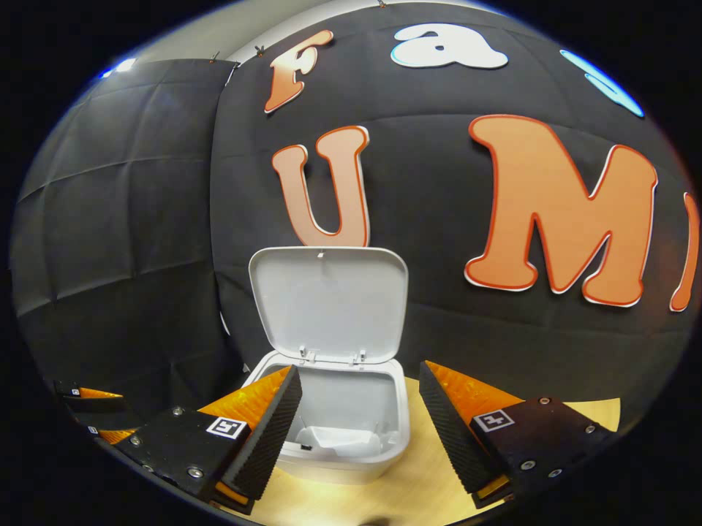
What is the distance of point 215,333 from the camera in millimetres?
782

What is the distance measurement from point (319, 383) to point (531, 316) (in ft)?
1.262

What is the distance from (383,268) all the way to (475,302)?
0.686ft

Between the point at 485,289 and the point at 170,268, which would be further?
the point at 170,268

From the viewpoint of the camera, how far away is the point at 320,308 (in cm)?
29.1

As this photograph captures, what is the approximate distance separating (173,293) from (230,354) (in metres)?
0.414

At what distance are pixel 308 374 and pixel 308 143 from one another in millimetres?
496

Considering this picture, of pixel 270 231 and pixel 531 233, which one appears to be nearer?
pixel 531 233

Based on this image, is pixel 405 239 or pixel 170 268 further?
pixel 170 268

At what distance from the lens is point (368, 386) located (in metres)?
0.333

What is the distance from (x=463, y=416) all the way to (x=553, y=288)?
33.7 cm

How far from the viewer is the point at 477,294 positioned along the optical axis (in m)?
0.352

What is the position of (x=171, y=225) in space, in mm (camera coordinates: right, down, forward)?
(-559, -138, 574)

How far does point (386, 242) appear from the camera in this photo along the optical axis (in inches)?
16.33

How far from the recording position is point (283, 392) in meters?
0.103

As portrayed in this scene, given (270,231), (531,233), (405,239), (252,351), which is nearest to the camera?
(531,233)

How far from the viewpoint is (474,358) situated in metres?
0.381

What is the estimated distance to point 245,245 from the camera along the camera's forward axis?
2.095 feet

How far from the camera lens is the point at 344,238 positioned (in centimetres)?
45.2

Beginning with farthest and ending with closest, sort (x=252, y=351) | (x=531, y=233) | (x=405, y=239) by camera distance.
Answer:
1. (x=252, y=351)
2. (x=405, y=239)
3. (x=531, y=233)

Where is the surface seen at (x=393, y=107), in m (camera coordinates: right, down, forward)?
(0.072, -0.307, 0.321)

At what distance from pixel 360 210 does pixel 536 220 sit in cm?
29.6

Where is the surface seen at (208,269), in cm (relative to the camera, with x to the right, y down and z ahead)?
(-50.7, 2.4, 73.1)
